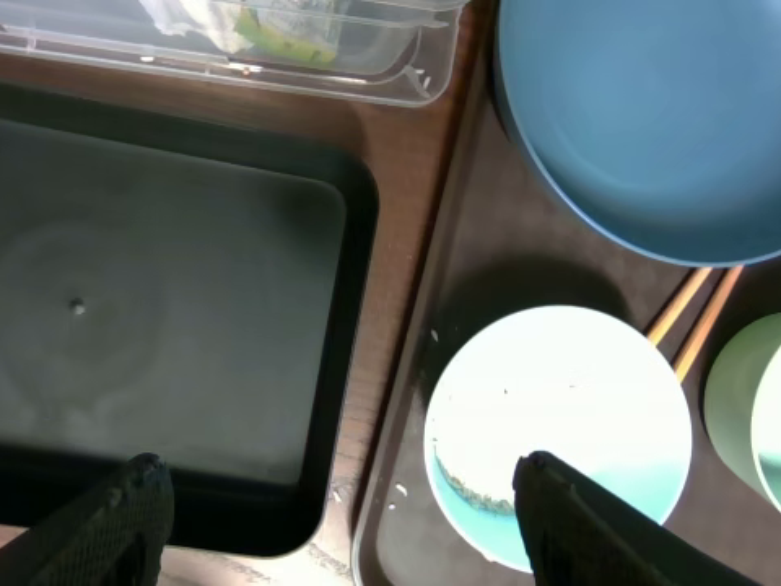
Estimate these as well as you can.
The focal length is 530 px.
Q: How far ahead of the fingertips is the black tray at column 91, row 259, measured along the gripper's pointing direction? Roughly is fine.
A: Approximately 175 millimetres
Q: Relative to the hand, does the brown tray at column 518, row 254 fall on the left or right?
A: Right
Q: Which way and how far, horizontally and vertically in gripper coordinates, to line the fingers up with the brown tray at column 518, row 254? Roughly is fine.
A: Right by 96 millimetres, down by 33 millimetres
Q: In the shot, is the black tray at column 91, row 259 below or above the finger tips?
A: Above
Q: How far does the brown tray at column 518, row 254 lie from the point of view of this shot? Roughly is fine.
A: Approximately 283 millimetres
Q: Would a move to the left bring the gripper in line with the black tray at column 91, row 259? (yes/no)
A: Yes
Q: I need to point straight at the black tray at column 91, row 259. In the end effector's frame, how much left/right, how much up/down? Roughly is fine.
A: Left by 124 millimetres, down by 29 millimetres
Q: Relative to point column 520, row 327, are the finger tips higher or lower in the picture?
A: Lower
